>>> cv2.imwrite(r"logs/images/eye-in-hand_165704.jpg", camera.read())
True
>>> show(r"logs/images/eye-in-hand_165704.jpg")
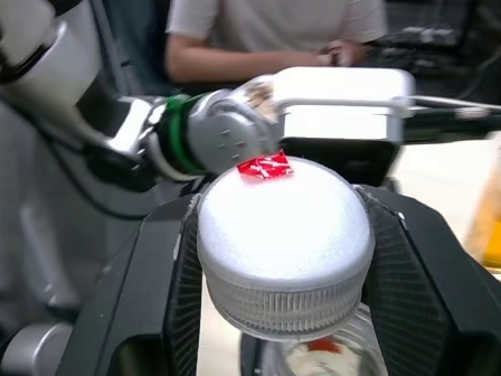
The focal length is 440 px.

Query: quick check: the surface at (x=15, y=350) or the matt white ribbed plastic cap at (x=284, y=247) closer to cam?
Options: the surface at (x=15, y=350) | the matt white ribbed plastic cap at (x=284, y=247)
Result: the matt white ribbed plastic cap at (x=284, y=247)
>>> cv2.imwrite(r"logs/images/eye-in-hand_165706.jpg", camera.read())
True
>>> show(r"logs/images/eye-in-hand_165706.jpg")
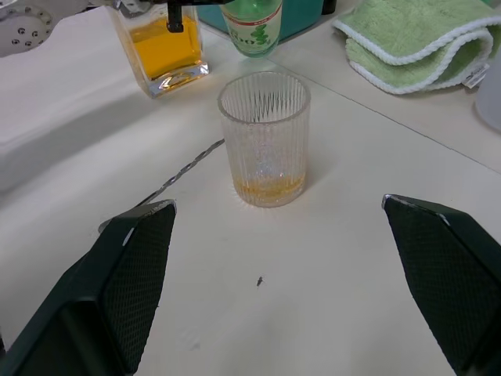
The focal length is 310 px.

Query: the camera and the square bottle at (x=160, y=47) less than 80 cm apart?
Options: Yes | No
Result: Yes
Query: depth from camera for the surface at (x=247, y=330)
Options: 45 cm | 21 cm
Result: 21 cm
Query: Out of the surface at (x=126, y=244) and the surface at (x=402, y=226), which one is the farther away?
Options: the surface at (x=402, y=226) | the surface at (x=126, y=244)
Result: the surface at (x=402, y=226)
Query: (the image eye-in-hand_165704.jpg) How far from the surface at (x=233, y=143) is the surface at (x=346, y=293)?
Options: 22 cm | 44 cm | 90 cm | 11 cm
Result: 22 cm
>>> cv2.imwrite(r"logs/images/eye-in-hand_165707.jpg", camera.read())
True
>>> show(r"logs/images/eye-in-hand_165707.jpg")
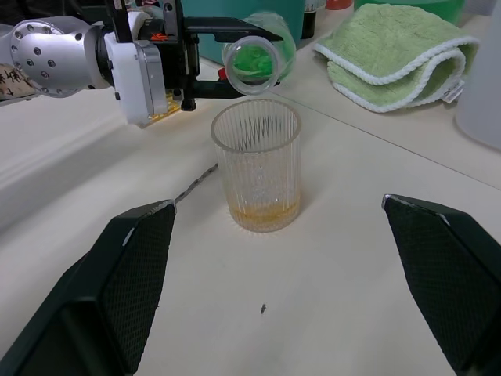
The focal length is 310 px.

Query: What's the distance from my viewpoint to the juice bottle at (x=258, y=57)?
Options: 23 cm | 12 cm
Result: 23 cm
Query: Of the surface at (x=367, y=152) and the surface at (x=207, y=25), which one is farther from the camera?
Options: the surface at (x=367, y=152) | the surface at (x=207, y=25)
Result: the surface at (x=367, y=152)
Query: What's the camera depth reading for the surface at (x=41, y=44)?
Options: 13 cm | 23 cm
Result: 23 cm
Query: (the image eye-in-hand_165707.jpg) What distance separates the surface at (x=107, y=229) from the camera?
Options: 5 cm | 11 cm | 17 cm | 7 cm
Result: 7 cm
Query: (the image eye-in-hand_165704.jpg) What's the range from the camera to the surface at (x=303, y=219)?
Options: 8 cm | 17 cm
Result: 8 cm
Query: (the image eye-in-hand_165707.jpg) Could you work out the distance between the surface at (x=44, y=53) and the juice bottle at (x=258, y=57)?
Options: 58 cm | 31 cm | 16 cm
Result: 16 cm
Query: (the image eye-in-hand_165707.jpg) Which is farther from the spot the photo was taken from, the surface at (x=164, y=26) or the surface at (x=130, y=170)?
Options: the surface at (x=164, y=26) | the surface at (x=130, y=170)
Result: the surface at (x=130, y=170)
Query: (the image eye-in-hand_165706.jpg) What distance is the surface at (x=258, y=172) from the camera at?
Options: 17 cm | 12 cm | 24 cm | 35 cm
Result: 24 cm
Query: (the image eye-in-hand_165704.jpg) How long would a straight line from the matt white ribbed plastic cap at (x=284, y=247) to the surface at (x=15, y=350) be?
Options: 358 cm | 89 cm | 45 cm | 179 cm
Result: 45 cm
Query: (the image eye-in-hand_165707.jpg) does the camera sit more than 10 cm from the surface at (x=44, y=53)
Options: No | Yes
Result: Yes
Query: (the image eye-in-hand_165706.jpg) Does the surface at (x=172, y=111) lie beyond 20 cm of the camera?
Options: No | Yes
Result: Yes
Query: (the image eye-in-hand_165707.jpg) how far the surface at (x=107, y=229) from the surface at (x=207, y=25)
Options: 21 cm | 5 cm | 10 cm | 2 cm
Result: 21 cm
